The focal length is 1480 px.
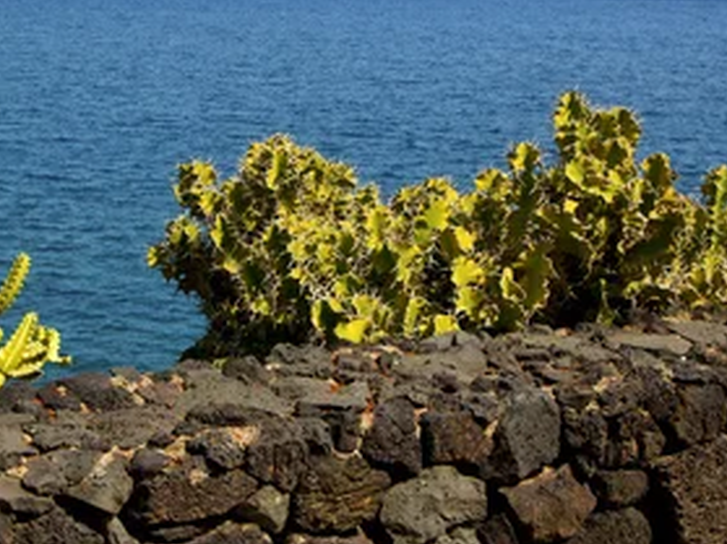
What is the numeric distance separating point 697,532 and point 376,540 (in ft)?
5.69

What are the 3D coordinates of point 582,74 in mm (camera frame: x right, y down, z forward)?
(7683, -6955, 52025)

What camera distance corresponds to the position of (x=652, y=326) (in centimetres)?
800

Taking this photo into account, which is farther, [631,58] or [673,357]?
[631,58]

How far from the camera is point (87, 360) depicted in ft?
55.3

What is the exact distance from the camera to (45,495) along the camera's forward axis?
5725 mm

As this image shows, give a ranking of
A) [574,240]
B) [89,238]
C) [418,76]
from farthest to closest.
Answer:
[418,76], [89,238], [574,240]

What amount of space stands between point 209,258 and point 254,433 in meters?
4.00

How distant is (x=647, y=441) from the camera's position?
6994 millimetres

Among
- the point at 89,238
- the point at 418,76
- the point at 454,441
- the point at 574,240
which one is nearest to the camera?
the point at 454,441

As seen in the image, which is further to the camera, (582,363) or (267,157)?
(267,157)

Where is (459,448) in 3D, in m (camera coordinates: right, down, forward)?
(0.43, 0.79, 6.59)

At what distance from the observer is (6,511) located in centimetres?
567

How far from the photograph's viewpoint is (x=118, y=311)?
742 inches

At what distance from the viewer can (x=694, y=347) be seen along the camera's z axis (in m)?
7.53

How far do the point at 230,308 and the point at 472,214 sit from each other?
1.72m

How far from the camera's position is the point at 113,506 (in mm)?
5815

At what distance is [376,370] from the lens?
7229mm

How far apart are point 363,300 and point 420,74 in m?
42.4

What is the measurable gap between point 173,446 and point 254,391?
2.43 ft

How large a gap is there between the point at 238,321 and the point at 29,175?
735 inches

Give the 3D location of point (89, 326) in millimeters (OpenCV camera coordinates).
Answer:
(-3342, 668, 18037)

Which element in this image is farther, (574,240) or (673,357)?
(574,240)
